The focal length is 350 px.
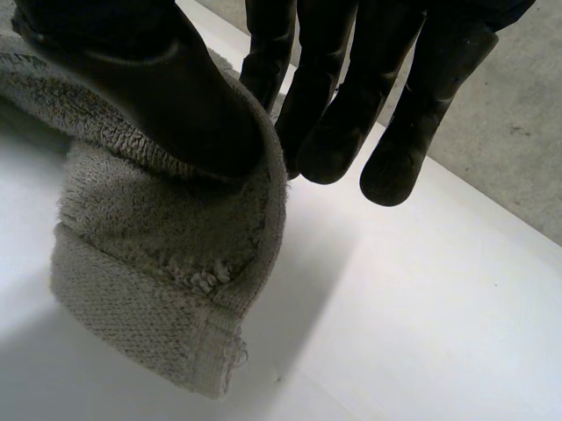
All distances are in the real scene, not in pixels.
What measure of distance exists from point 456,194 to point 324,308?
1.260 ft

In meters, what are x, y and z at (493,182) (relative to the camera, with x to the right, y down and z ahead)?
(0.358, -0.041, 0.569)

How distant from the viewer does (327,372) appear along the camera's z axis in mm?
143

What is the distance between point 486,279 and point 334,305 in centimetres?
18.2

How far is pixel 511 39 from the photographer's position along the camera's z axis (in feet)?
1.632

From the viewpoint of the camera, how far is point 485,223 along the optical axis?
0.423 m

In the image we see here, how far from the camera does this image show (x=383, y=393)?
146 millimetres

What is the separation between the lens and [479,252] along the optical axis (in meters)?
0.327

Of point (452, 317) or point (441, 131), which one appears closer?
point (452, 317)

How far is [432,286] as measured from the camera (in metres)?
0.231

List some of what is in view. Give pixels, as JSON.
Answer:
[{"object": "towel", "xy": [149, 288]}]

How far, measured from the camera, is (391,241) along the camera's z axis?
254 millimetres

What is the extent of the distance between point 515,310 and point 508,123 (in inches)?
15.10

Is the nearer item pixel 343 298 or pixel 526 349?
pixel 343 298

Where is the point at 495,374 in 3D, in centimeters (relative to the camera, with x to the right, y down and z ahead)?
(12.0, 9.3, 19.0)

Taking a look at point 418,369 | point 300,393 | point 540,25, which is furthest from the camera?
point 540,25

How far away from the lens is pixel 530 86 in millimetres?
506

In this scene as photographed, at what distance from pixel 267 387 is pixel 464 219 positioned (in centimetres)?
34.6
